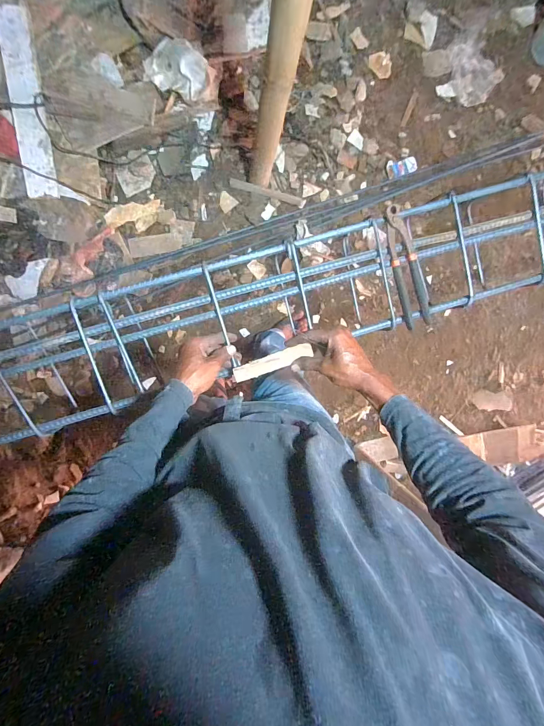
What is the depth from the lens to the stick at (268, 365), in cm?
58.1
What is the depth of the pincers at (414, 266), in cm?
59.9
